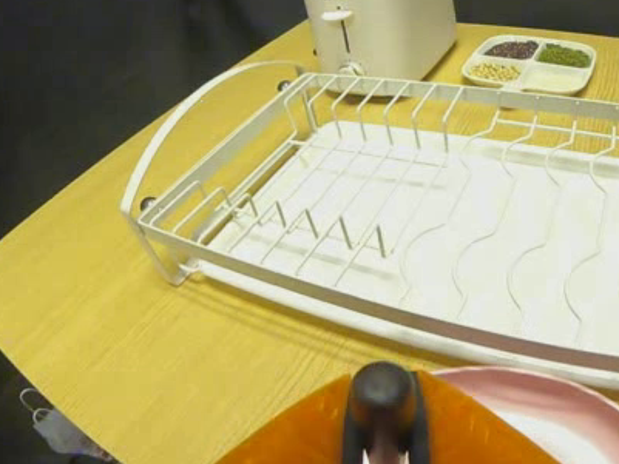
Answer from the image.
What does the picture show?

A white wire dish rack stands on a wooden table, with a toaster and a divided dish behind it.

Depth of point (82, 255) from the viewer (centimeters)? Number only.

46.5

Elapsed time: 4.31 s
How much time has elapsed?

4.31 s have elapsed.

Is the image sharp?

It is a bit soft and low in resolution, but the main objects are clear.

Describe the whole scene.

An empty white dish rack sits on a yellowish wood-grain table against a dark background. Behind it are a pale toaster and a white divided dish holding small beans or grains. An orange gripper and part of a pink dish are visible at the bottom.

